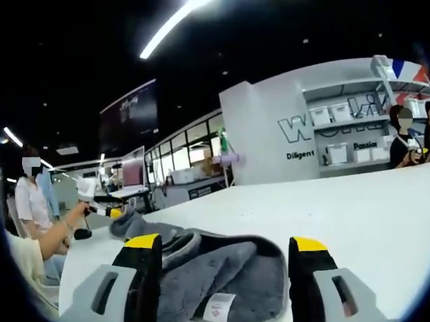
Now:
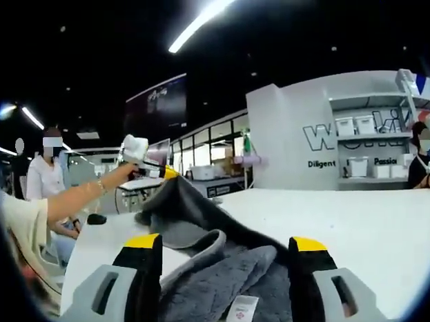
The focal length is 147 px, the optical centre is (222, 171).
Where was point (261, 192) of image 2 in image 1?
[242, 188]
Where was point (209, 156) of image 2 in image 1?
[188, 159]
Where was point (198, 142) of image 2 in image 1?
[176, 146]
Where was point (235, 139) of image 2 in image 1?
[212, 140]
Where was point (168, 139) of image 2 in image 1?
[143, 147]
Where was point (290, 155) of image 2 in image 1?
[267, 149]
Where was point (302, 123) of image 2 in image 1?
[277, 117]
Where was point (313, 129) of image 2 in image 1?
[289, 121]
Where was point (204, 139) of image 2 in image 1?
[182, 143]
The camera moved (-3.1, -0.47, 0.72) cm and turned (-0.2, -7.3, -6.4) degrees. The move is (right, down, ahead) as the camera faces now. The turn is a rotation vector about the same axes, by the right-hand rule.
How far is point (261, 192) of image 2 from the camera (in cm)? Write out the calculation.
Match in image 1: (242, 188)
Lens distortion: small
Corrected for the turn = (242, 188) rotated by (0.2, 7.3, 6.4) degrees = (259, 191)
Shift in x = 259 − 261 = -2 px, too small to triangulate
Depth by eye ≈ 98.8 cm
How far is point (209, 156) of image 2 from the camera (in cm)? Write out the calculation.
Match in image 1: (188, 159)
Lens distortion: small
Corrected for the turn = (188, 159) rotated by (0.2, 7.3, 6.4) degrees = (209, 156)
Shift in x = 209 − 209 = 0 px, too small to triangulate
Depth by eye ≈ 487.5 cm
